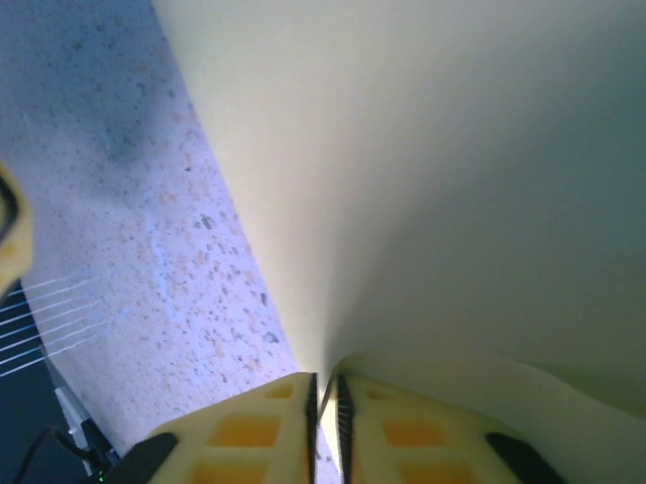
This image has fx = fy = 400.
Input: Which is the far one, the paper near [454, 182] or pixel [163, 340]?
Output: pixel [163, 340]
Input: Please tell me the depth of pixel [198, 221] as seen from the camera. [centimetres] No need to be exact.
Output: roughly 12 cm
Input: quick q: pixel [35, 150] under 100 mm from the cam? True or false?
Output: false
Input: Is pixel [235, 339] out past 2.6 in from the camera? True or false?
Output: true
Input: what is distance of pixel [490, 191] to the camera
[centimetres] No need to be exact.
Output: roughly 6 cm
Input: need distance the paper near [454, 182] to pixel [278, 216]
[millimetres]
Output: roughly 44 mm
